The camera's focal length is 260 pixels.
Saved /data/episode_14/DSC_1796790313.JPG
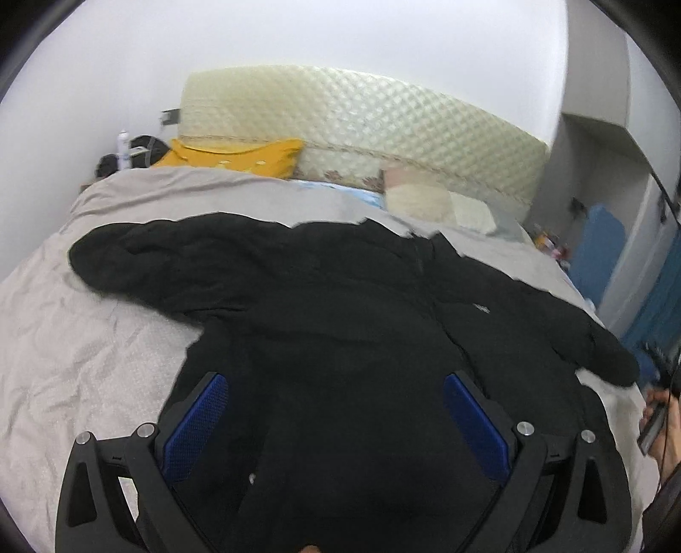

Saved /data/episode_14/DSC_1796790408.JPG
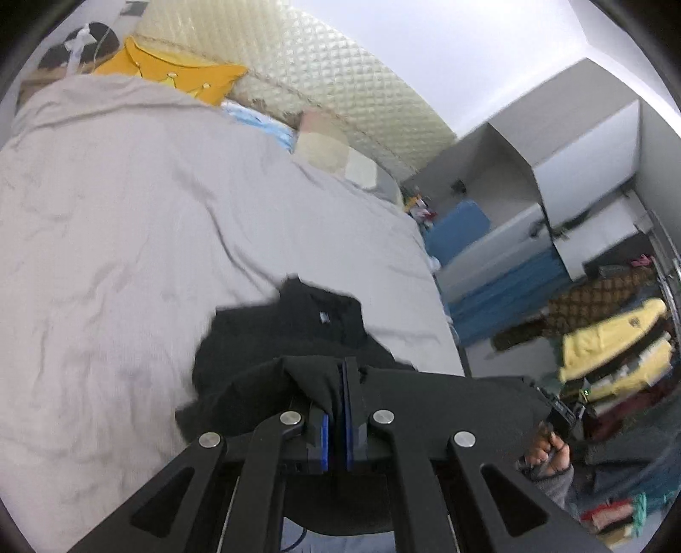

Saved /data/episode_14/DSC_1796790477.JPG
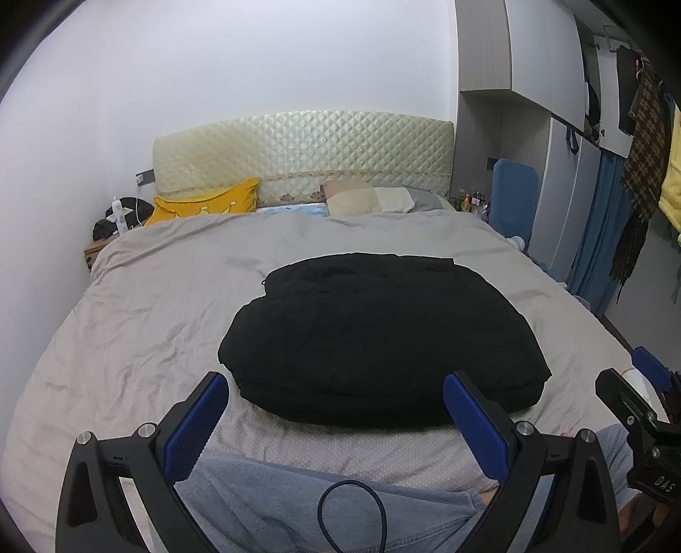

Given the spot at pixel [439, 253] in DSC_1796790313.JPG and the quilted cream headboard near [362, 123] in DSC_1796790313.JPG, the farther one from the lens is the quilted cream headboard near [362, 123] in DSC_1796790313.JPG.
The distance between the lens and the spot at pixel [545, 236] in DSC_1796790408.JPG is 144.6 cm.
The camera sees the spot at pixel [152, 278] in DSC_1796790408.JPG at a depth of 41.3 cm.
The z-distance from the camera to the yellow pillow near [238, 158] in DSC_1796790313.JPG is 85.0 cm.
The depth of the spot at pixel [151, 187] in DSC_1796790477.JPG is 125.3 cm.
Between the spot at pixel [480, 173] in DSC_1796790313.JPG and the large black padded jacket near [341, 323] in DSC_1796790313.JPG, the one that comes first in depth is the large black padded jacket near [341, 323] in DSC_1796790313.JPG.
